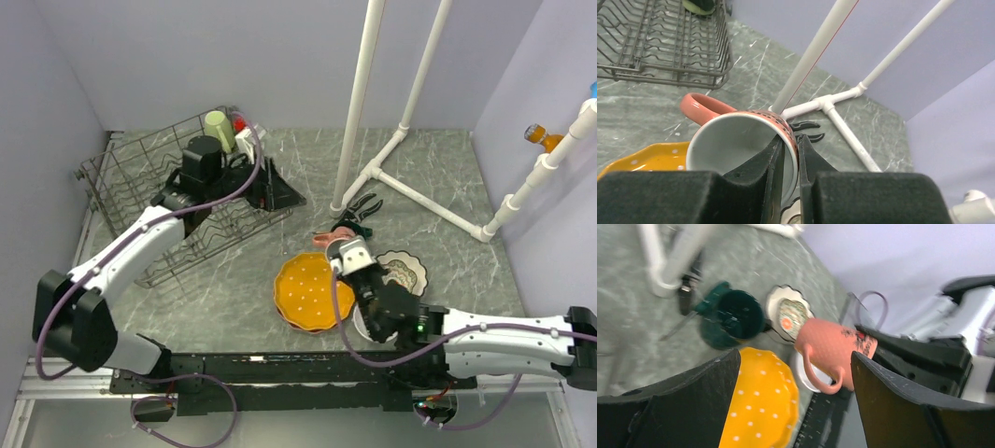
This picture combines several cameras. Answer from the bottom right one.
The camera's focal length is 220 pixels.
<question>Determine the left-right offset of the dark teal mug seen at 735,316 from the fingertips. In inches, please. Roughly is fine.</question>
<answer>left: 5 inches</answer>
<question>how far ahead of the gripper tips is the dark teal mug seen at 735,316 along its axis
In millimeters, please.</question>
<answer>196 millimeters</answer>
